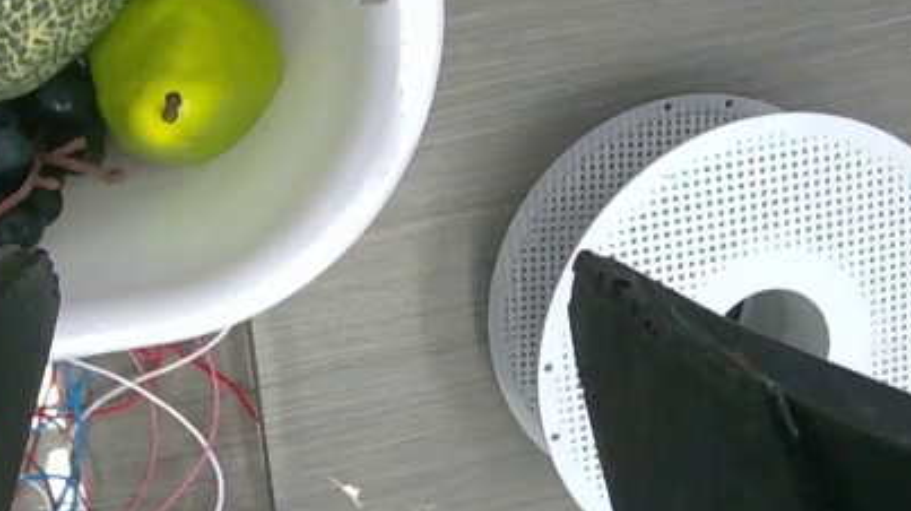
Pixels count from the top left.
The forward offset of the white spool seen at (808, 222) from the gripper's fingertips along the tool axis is 0.122 metres.
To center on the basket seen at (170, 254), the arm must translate left.
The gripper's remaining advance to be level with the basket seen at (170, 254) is 0.069 metres.
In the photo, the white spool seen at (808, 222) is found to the right of the gripper.
